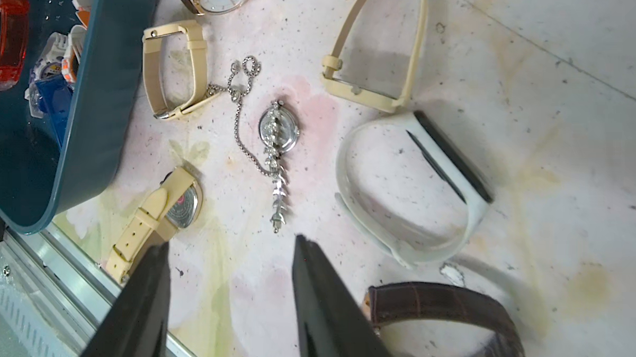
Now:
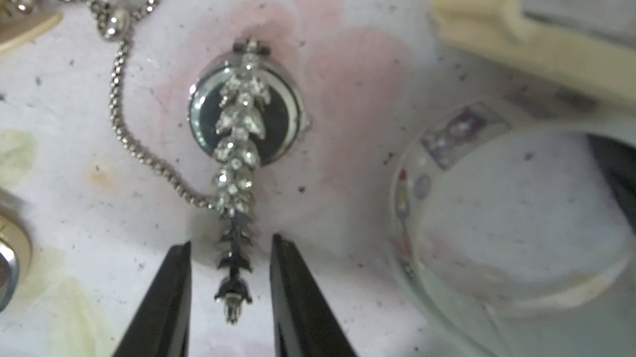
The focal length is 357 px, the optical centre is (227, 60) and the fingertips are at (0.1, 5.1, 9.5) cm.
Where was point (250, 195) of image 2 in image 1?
[282, 168]
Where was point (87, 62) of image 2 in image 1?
[228, 112]
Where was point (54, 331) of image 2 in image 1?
[206, 252]
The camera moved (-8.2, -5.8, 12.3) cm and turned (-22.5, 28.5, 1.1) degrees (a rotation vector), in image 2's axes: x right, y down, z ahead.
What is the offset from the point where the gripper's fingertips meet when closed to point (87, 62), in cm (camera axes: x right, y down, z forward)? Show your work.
In image 1: (228, 112)
Lens distortion: small, but non-square pixels can throw off triangulation
Depth by eye ≈ 8.6 cm
Right of the camera = (x − centre x) × depth ÷ focal length = (87 − 227) × 8.6 ÷ 357 = -3.4 cm
Down from the camera = (y − centre y) × depth ÷ focal length = (62 − 60) × 8.6 ÷ 357 = 0.0 cm
Offset = (right, down, depth) − fingertips = (-3.4, 0.0, 8.6) − (0.1, 5.1, 9.5) = (-3.5, -5.1, -0.9) cm
Between the fingers? no
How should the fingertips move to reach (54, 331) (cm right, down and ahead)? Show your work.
In image 1: (206, 252)
Lens distortion: small
Without the rotation = (206, 252) rotated by (22.5, -28.5, -1.1) degrees = (22, 112)
Parallax in y = 112 − 331 = -219 px
Pixels from centre = 112 − 60 = 52 px
Depth = (focal length × move down − pixels from centre × move ahead) ÷ parallax = (357 × (-5.8) − 52 × 12.3) ÷ (-219) = (-2070.6 − 639.6) ÷ (-219) = -2710.2 ÷ (-219) = 12.4 cm
Right of the camera ≈ -6.0 cm
Down from the camera ≈ 8.8 cm
Offset = (right, down, depth) − fingertips = (-6.0, 8.8, 12.4) − (0.1, 5.1, 9.5) = (-6.1, 3.7, 2.9) cm
Between the fingers? no
